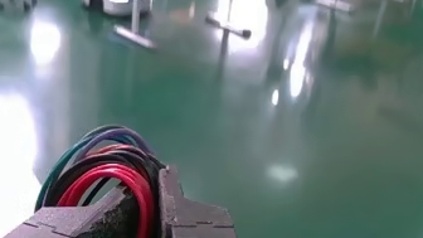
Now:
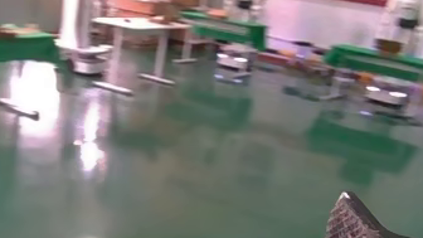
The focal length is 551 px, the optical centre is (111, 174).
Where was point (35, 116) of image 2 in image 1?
[246, 34]
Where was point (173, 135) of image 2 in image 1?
[402, 60]
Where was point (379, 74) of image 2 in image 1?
out of view
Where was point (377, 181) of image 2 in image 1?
out of view
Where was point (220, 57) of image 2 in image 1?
out of view
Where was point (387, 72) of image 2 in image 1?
out of view
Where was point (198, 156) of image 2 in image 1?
out of view
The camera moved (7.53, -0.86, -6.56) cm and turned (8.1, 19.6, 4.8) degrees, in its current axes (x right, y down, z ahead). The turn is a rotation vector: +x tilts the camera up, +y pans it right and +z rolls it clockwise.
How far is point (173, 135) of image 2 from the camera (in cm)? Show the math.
In image 1: (402, 60)
Lens distortion: small
Corrected for the turn = (402, 60) rotated by (-8.1, -19.6, -4.8) degrees = (182, 134)
Parallax in x = 182 - 173 = 9 px, too small to triangulate
Depth ≈ 453.1 cm
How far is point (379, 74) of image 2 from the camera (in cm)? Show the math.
In image 1: out of view, so can't triangulate
Depth ≈ 670.7 cm
